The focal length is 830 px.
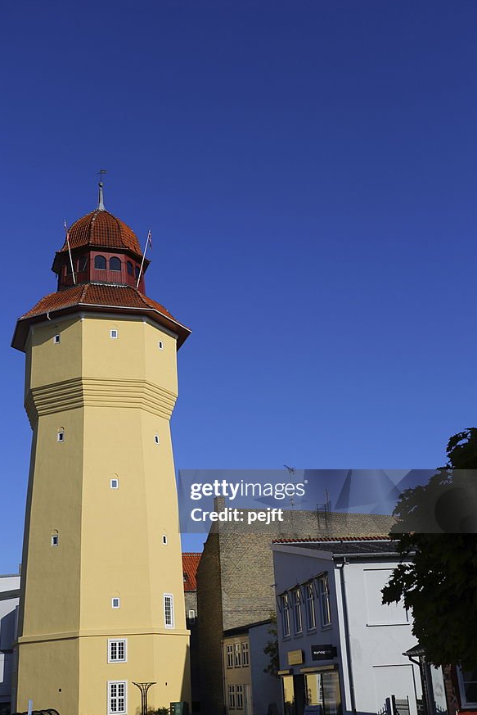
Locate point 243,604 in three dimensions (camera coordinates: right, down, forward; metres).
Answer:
(0.31, 15.70, 53.12)

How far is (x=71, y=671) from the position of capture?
3969 centimetres

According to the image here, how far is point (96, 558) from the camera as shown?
41.9 m

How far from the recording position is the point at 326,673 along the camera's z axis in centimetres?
2807

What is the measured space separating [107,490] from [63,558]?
406cm

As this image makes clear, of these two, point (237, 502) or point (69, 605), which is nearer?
point (237, 502)

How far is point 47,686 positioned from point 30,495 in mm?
10018

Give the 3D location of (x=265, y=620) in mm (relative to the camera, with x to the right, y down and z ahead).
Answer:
(1636, 15931, 50528)

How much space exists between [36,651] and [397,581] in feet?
111

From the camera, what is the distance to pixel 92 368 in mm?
45381

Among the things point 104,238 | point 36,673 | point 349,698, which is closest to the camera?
point 349,698

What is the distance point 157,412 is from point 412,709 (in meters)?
25.1

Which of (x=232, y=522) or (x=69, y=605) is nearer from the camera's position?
(x=69, y=605)

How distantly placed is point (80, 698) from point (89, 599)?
4528 mm

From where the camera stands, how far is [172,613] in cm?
4390

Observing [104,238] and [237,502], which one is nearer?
[237,502]

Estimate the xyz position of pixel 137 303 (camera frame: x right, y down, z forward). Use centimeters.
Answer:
(-582, -309, 4784)

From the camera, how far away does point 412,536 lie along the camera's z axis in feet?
38.5

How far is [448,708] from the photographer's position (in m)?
22.2

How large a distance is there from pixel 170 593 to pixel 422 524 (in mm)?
34832

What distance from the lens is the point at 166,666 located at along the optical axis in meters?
42.0

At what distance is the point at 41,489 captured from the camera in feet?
145

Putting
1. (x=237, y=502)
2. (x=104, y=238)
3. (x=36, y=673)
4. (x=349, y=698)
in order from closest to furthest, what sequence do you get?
(x=237, y=502) < (x=349, y=698) < (x=36, y=673) < (x=104, y=238)
